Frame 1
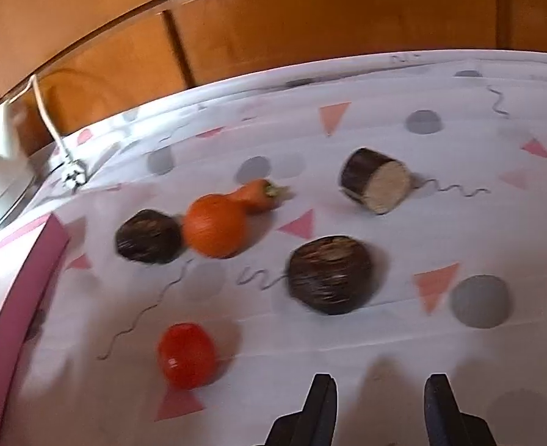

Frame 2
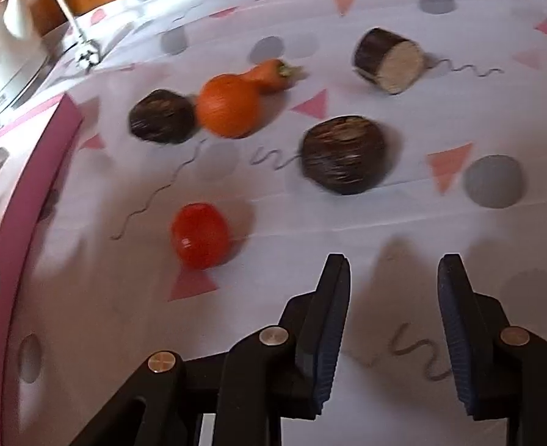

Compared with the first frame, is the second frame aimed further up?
no
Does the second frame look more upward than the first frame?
no
